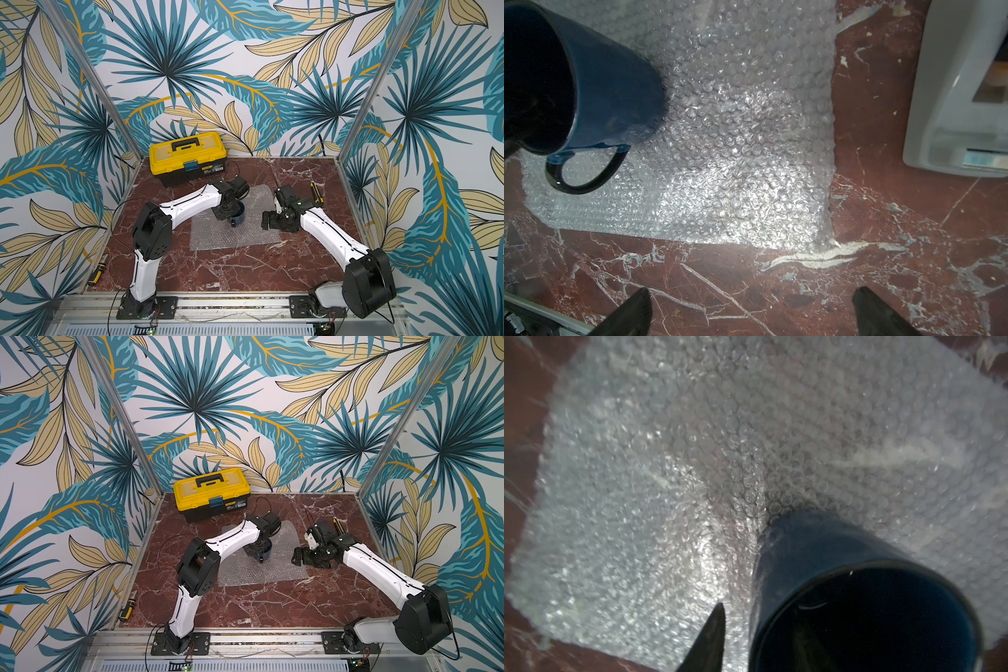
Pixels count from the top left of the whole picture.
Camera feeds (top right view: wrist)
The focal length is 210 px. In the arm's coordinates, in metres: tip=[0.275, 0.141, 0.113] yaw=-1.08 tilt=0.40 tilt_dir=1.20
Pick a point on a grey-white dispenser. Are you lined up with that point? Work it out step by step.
Grey-white dispenser: at (971, 96)
Where the gripper would land: (783, 219)
Offset right in the picture ≈ 0.107 m
Offset up in the picture ≈ 0.090 m
Picture right, in the arm's axes = (cos(yaw), sin(yaw)) = (cos(-1.08), sin(-1.08)) = (0.471, -0.882)
Picture up, in the arm's axes = (-sin(yaw), cos(yaw)) = (0.882, 0.471)
Move = offset right × picture right + offset up × picture up = 0.107 × (0.471, -0.882) + 0.090 × (0.882, 0.471) = (0.130, -0.052) m
Target = tip + move = (0.275, 0.141) + (0.130, -0.052) = (0.405, 0.089) m
Length of the move = √(0.130² + (-0.052)²) = 0.140 m
Lined up (within 0.02 m)? 0.140 ≥ 0.02, so no
